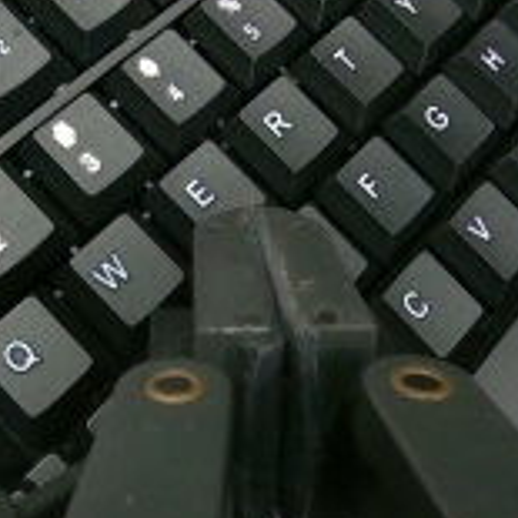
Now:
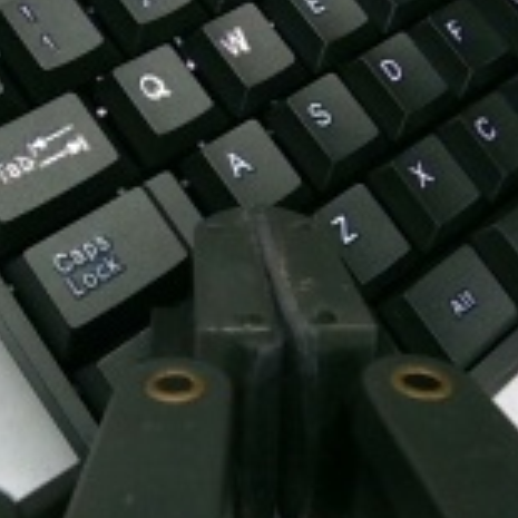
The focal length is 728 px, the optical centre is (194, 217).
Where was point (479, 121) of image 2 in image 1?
[407, 298]
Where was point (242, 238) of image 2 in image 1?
on the gripper
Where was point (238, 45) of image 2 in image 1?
[115, 275]
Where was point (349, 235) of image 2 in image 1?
hidden
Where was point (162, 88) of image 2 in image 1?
[30, 356]
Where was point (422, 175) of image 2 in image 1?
hidden
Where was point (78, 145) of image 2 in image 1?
out of view
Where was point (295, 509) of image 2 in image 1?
on the gripper
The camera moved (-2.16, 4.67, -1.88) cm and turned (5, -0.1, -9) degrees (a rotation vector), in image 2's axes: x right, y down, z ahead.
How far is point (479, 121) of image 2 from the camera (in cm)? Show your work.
Same point in image 1: (407, 298)
Lens distortion: small
Corrected for the turn = (407, 298) rotated by (-5, 0.1, 9) degrees = (391, 396)
Parallax in y = 396 − 121 = 275 px
Pixels from centre = 396 − 217 = 179 px
Depth = (focal length × move down − pixels from centre × move ahead) ÷ parallax = (728 × 4.67 − 179 × (-1.88)) ÷ 275 = (3399.76 − (-336.52)) ÷ 275 = 3736.28 ÷ 275 = 13.6 cm
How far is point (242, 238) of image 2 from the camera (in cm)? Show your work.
Same point in image 1: it moves with the camera, so can't triangulate
Depth ≈ 9.1 cm
